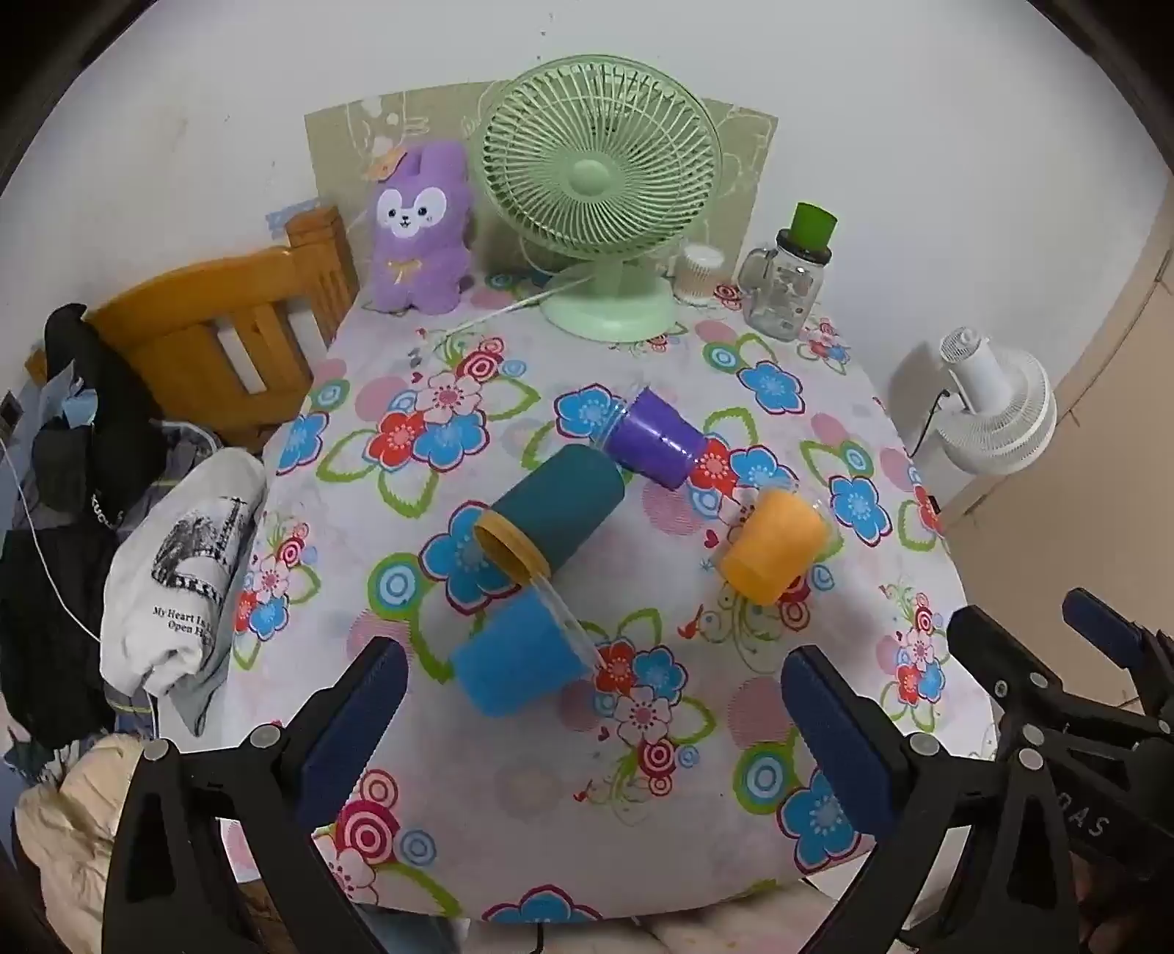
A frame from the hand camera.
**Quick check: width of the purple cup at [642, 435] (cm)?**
8.1 cm.

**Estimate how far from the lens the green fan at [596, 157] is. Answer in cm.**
27.8 cm.

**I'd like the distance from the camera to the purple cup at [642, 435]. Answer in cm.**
35.8 cm.

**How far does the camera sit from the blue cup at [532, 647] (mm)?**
254 mm.

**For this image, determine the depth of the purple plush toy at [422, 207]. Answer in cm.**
40.9 cm.

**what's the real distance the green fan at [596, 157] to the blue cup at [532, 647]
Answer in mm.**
364 mm.

